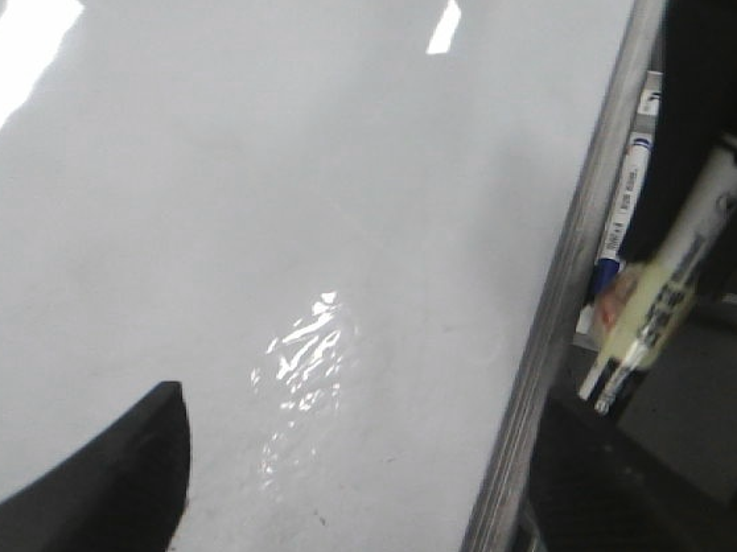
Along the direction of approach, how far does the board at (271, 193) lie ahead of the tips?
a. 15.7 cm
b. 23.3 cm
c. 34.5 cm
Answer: a
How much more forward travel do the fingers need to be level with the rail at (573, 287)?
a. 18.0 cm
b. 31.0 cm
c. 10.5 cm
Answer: a
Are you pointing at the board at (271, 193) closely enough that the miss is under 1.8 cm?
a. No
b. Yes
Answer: a
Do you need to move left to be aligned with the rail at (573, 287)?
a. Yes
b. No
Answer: b
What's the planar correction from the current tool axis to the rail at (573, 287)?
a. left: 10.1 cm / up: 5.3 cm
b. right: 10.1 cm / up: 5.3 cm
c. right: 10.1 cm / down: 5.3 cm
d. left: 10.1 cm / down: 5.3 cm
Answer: c
